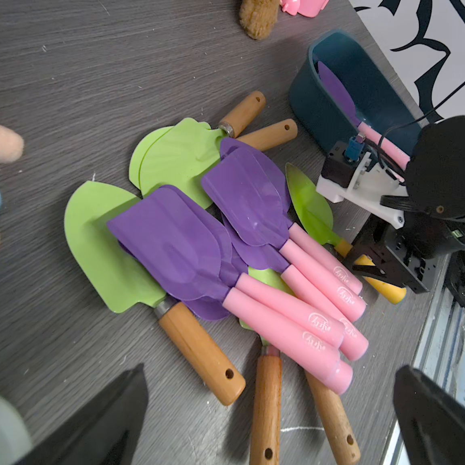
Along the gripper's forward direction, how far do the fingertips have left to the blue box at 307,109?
32.2 centimeters in the pointing direction.
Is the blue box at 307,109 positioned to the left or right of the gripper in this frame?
Should be right.
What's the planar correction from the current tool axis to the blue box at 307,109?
It's 5.6 centimeters to the right and 6.2 centimeters up.
